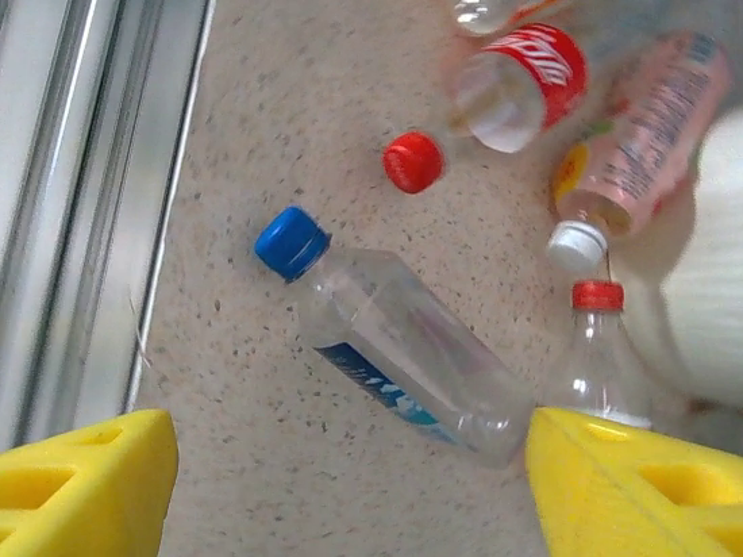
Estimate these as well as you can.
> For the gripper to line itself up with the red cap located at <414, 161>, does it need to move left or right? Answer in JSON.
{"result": "right"}
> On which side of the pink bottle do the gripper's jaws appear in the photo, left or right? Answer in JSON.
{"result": "left"}
